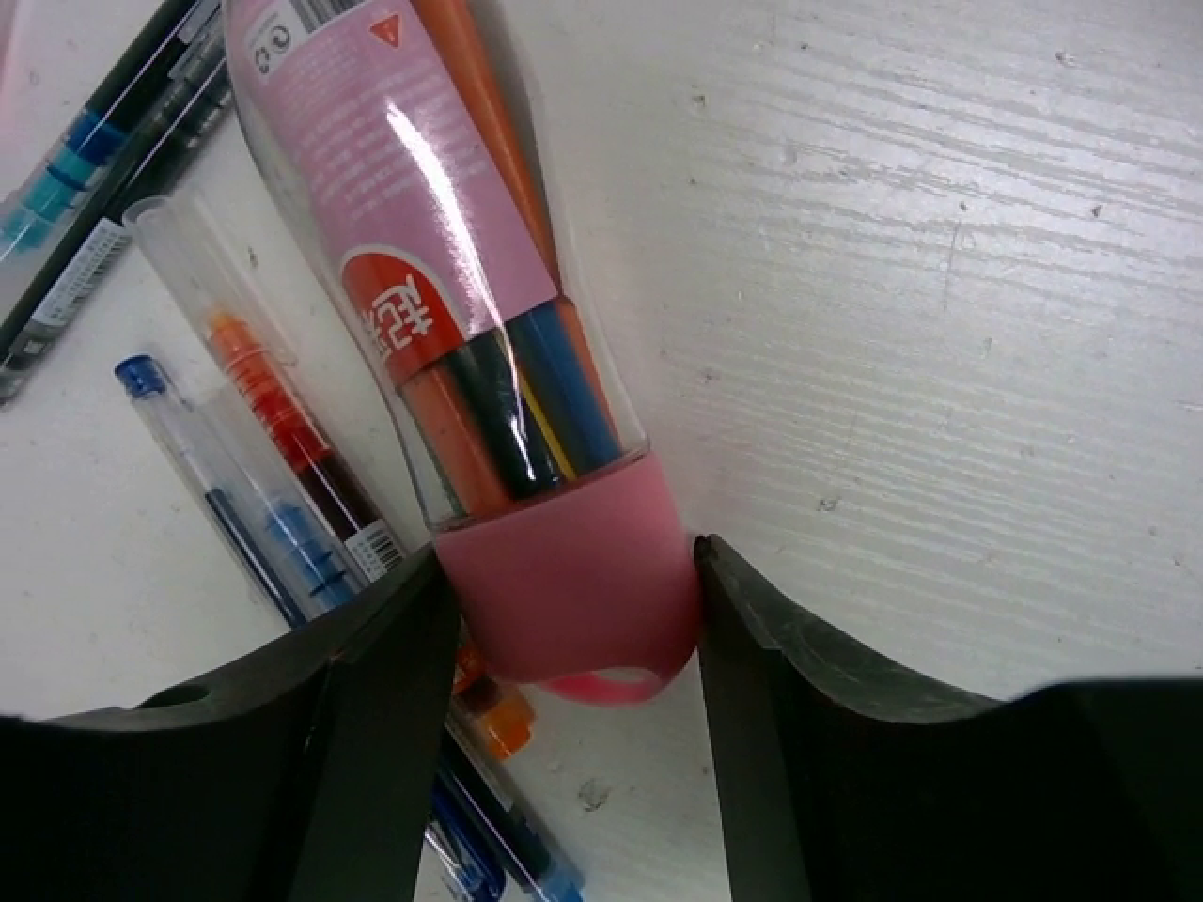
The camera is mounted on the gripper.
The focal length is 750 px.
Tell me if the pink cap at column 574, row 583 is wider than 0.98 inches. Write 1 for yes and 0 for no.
1
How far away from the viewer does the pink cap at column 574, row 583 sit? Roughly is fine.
5 inches
